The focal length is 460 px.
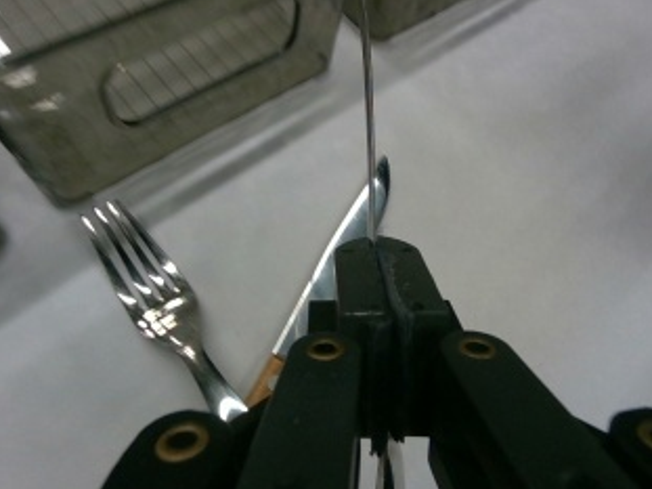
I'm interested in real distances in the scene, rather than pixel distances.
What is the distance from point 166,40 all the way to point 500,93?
0.185m

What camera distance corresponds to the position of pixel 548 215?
0.225 metres

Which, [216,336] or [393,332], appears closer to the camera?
[393,332]

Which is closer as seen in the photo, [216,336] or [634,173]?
[216,336]

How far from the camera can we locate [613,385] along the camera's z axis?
19.2 centimetres

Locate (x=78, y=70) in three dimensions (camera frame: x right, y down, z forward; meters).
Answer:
(-0.074, -0.052, 0.137)

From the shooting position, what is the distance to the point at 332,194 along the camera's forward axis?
211 mm

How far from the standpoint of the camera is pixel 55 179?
6.70 inches

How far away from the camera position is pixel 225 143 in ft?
0.699

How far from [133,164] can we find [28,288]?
0.062 meters

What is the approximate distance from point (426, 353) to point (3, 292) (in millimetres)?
168

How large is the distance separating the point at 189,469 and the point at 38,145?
141 millimetres

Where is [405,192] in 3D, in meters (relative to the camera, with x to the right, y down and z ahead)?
(0.038, -0.025, 0.218)

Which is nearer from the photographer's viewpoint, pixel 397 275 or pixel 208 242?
pixel 397 275

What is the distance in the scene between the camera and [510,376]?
0.063 meters

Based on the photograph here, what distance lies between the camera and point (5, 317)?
16.8 centimetres

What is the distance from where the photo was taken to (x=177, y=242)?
0.190 m

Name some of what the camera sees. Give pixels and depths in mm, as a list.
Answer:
- fork (147, 296): 178 mm
